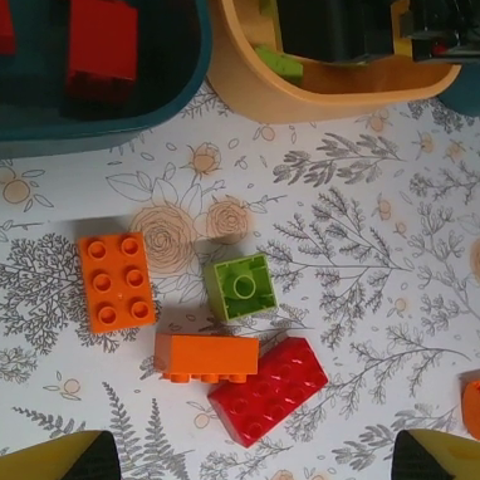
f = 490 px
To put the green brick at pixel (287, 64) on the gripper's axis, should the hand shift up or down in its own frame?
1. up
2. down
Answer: 1.
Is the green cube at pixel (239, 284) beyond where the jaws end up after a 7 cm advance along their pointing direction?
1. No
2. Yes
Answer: 2.
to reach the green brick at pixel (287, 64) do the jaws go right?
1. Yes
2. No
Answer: 1.
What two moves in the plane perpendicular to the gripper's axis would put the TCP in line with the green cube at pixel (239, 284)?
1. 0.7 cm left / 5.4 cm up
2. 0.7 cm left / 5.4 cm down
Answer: 2.
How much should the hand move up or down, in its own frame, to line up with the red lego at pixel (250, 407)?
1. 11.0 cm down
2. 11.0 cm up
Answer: 1.
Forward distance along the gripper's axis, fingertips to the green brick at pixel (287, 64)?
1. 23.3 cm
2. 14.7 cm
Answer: 1.
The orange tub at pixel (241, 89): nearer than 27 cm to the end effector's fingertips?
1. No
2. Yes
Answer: 2.
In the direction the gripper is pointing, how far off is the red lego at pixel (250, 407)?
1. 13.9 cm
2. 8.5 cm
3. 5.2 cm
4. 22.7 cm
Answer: 1.
